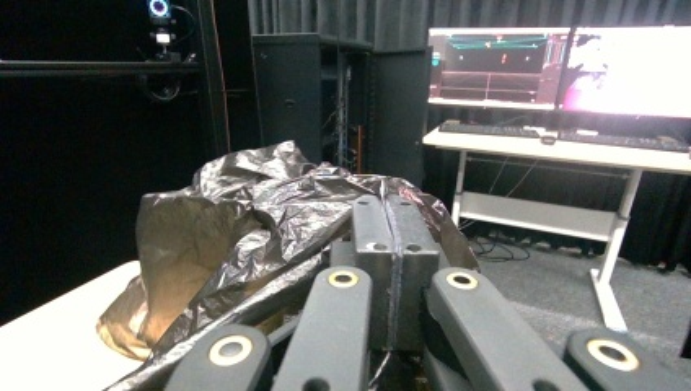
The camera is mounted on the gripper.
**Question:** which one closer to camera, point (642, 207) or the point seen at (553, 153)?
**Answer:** point seen at (553, 153)

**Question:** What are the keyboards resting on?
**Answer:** The white desk

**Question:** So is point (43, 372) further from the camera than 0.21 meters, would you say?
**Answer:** yes

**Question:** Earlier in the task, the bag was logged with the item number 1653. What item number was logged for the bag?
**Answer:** 1653

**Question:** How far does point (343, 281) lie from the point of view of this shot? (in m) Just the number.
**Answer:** 0.07

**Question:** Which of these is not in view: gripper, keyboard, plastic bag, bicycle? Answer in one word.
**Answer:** Bicycle

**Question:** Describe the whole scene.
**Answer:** A dark gripper is closed in front of a shiny, crumpled black plastic bag lying on a pale surface. Behind it are a dark cabinet with its door open and a white desk with keyboards and lit screens. Dark curtains hang at the back, and the floor is grey.

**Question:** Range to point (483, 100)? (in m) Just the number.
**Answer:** 1.71

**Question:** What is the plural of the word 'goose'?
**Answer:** Geese

